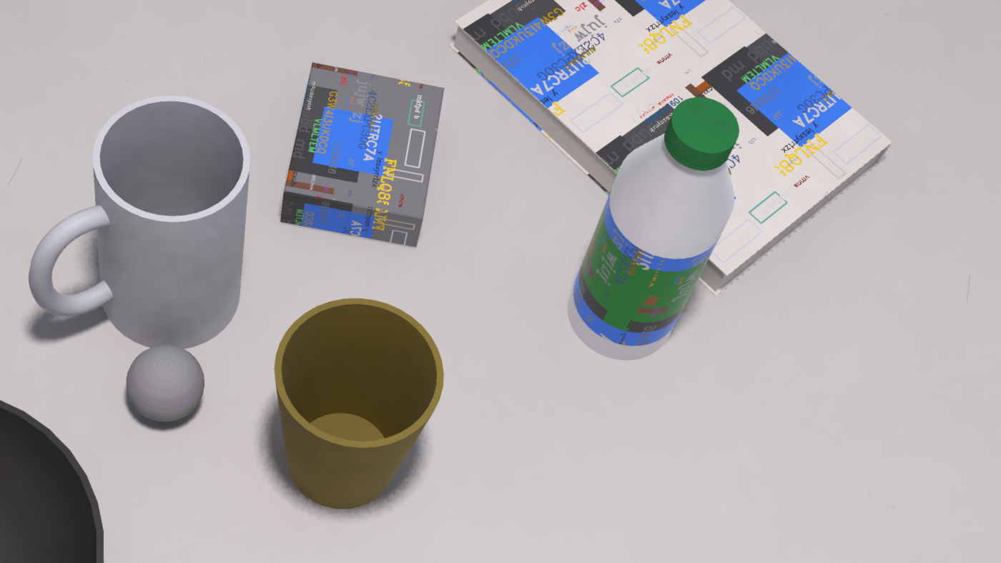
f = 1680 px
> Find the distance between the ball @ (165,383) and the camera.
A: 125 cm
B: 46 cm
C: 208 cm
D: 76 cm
D: 76 cm
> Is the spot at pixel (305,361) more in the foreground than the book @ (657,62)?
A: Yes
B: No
A: Yes
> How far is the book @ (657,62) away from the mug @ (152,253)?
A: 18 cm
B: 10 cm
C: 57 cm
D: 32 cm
D: 32 cm
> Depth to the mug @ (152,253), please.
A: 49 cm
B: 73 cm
B: 73 cm
